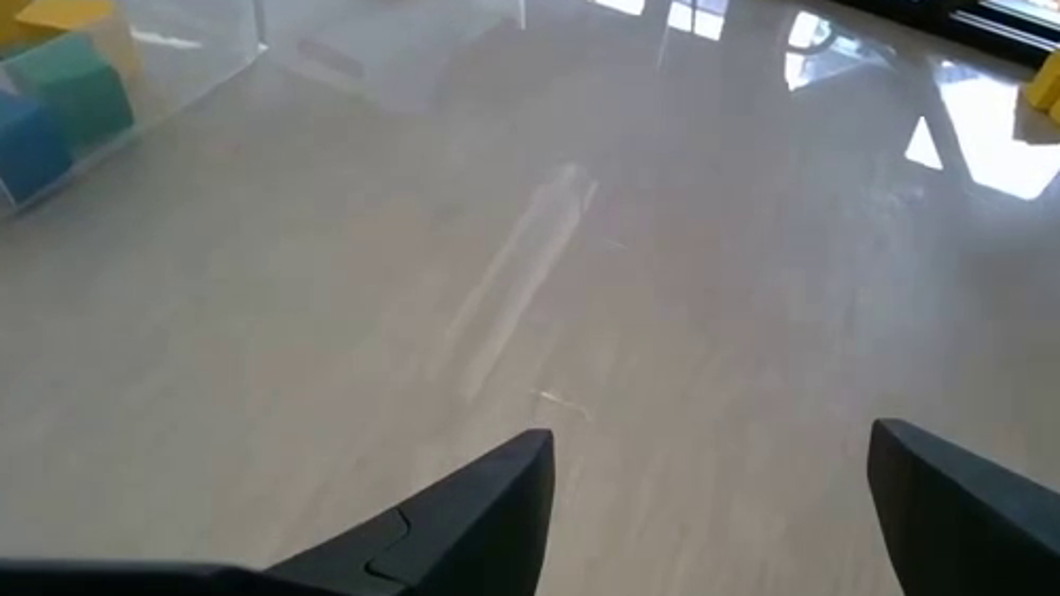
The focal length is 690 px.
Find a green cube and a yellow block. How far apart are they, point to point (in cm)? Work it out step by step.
Green cube: pixel (60, 73), depth ≈ 27.8 cm
Yellow block: pixel (64, 11), depth ≈ 30.1 cm
Offset across the image ≈ 4.0 cm
Depth offset = 30.1 - 27.8 = 2.3 cm
Total distance = sqrt(offset across the image^2 + depth offset^2) = sqrt(4.0^2 + 2.3^2) = 4.6 cm
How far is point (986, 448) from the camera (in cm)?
28.6
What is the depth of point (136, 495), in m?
0.209
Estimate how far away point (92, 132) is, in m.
0.296
